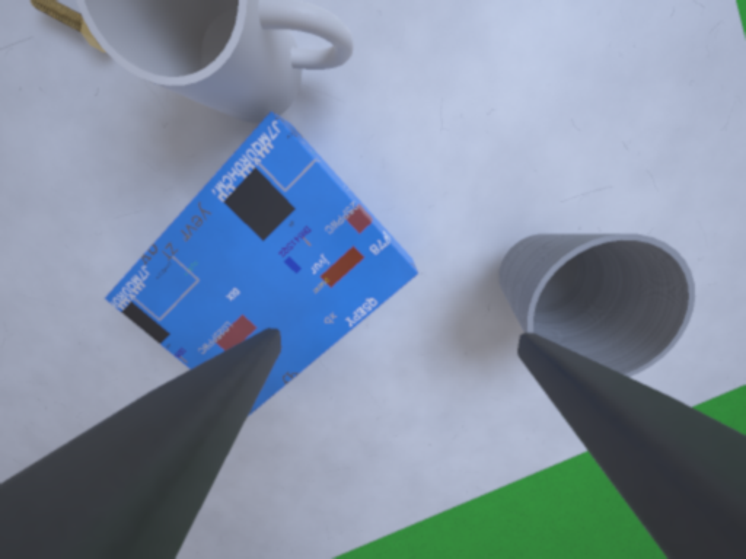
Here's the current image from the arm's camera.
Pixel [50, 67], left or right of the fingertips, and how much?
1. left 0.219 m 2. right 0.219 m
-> 1
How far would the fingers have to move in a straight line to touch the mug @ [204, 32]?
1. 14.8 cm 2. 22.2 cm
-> 2
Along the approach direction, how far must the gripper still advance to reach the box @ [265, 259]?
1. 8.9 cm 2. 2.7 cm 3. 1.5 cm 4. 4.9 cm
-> 1
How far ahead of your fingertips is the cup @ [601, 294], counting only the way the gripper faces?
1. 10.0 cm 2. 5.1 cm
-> 1
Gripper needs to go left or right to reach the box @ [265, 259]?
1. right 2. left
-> 2
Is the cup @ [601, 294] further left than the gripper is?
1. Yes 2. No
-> 2
